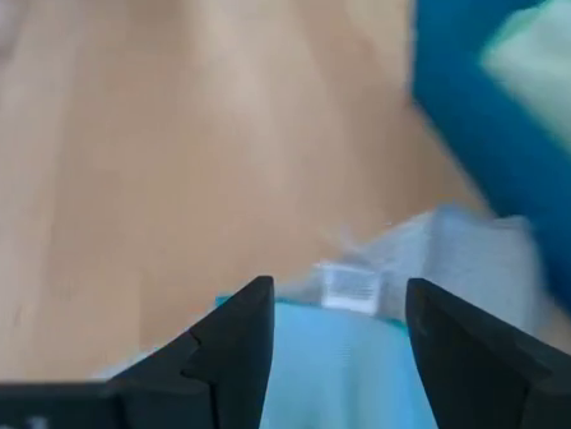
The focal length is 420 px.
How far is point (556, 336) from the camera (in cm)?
20.1
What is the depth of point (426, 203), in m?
0.249
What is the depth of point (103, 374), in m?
0.185
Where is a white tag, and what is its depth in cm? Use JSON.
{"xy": [351, 282], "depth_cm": 19.3}
